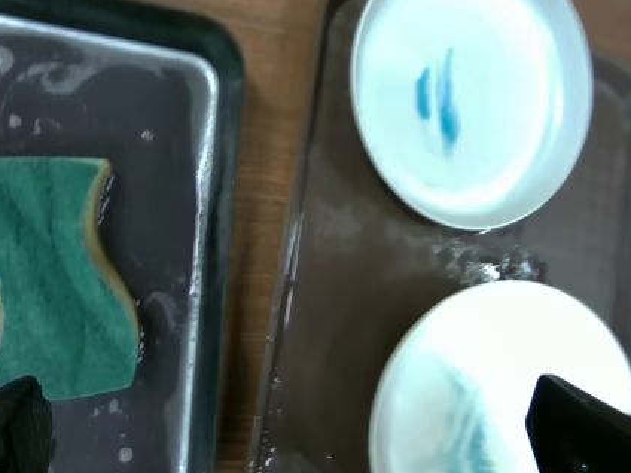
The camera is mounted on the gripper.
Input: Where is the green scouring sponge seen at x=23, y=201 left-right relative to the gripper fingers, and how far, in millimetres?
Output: Left by 125 mm
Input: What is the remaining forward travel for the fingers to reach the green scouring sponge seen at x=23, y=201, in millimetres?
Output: Approximately 137 mm
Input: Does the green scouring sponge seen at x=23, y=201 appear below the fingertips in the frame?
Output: No
